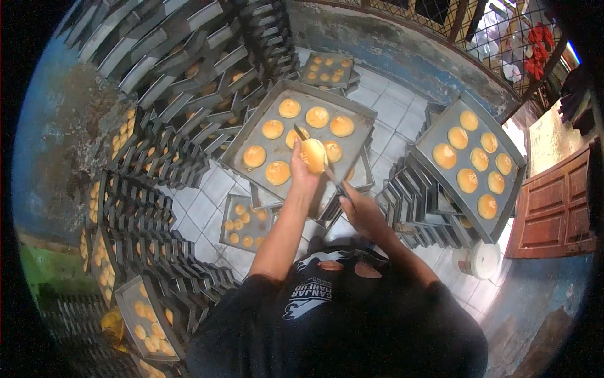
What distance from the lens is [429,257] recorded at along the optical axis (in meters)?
1.308

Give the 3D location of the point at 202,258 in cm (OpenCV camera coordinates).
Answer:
(-100.9, 68.7, 154.8)

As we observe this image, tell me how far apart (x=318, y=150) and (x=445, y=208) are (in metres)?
0.503

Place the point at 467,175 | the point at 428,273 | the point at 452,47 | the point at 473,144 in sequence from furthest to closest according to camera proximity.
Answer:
the point at 452,47, the point at 473,144, the point at 467,175, the point at 428,273

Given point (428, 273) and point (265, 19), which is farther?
point (265, 19)

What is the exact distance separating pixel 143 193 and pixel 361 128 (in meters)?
1.825

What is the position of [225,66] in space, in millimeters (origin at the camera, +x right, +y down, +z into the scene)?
(-331, -482, 617)

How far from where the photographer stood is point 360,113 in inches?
27.87

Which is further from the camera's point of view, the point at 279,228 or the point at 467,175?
the point at 467,175

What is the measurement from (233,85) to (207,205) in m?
1.314

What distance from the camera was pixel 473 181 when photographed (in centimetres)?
46.8

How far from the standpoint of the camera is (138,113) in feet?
2.810

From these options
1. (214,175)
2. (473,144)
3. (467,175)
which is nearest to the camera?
(467,175)

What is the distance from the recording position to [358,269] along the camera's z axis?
1.152 feet

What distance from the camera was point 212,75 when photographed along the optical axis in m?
0.610

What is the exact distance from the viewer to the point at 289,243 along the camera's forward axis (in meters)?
0.427

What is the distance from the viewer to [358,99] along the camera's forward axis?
67.90 inches

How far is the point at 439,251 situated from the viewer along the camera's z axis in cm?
119.9

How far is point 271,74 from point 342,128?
1.173m

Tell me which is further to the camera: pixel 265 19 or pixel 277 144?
pixel 265 19

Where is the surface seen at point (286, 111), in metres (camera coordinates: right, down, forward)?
(-0.088, -0.301, 0.740)

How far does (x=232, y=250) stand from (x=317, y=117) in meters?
1.261

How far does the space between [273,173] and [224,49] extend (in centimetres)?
58.0
